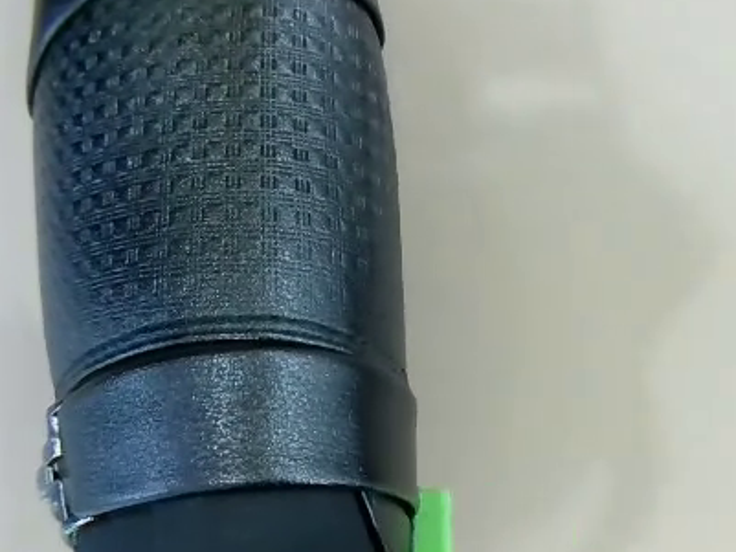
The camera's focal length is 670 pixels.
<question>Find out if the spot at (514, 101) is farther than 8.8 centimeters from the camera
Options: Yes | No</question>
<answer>Yes</answer>
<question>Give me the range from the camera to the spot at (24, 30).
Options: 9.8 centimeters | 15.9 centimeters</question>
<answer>15.9 centimeters</answer>
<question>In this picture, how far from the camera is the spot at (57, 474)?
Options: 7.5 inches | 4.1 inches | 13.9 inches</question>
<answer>4.1 inches</answer>
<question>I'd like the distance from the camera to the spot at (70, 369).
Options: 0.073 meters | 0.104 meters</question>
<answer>0.104 meters</answer>
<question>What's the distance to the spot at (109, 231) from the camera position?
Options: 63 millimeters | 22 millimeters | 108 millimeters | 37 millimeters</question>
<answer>108 millimeters</answer>
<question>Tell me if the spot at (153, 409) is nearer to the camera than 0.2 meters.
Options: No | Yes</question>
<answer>Yes</answer>
